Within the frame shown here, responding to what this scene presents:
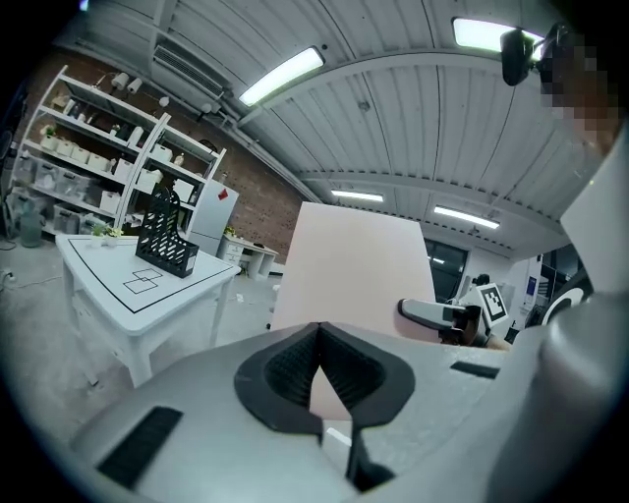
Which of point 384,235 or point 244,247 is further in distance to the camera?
point 244,247

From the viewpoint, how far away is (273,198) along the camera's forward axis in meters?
3.61

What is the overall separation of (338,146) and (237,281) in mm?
3200

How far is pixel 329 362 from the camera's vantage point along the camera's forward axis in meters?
0.08

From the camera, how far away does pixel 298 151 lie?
2.90m

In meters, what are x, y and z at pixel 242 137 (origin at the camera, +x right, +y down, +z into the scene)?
(-1.347, -2.070, 2.147)

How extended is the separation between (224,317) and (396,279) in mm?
1926

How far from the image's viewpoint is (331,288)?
19.5 cm

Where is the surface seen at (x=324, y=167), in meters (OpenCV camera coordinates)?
(0.198, -1.944, 3.199)

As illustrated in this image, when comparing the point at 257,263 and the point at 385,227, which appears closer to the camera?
the point at 385,227

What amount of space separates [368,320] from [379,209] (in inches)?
183.16

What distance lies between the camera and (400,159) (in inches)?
79.70

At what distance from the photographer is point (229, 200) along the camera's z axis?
2210 millimetres

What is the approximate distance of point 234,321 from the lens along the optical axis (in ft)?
5.02

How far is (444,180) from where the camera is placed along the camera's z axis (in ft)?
6.25

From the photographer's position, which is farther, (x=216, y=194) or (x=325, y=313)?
(x=216, y=194)

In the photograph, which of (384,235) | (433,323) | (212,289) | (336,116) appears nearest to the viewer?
(433,323)

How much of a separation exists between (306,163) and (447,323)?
3.87m

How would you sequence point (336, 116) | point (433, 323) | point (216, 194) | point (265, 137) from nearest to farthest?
point (433, 323) < point (336, 116) < point (216, 194) < point (265, 137)

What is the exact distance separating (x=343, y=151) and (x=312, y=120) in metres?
0.81

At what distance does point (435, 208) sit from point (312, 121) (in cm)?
259.1

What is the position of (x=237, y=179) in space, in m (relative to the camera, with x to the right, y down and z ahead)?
(-1.664, -1.505, 2.740)

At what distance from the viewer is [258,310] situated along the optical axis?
2019 mm
